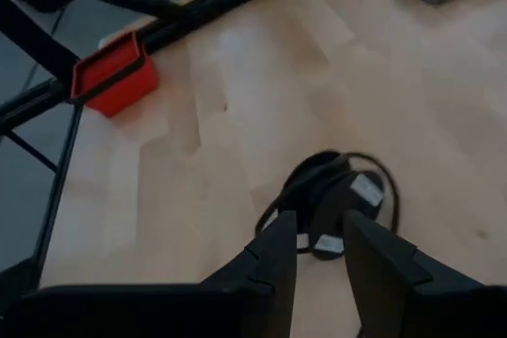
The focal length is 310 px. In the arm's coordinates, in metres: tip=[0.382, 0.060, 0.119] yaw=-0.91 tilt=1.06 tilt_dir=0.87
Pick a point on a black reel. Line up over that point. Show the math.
Black reel: pixel (344, 189)
Where the gripper would land: (372, 304)
Offset right in the picture ~ 0.000 m
Offset up in the picture ~ 0.053 m
Picture right, in the arm's axes = (cos(yaw), sin(yaw)) = (cos(-0.91), sin(-0.91)) = (0.614, -0.790)
Picture up, in the arm's axes = (-sin(yaw), cos(yaw)) = (0.790, 0.614)
Move = offset right * picture right + offset up * picture up = 0.000 * (0.614, -0.790) + 0.053 * (0.790, 0.614) = (0.042, 0.033) m
Target = tip + move = (0.382, 0.060) + (0.042, 0.033) = (0.424, 0.093) m
Length of the move = sqrt(0.042**2 + 0.033**2) = 0.053 m
Already lined up (within 0.02 m)? 0.053 >= 0.02, so no
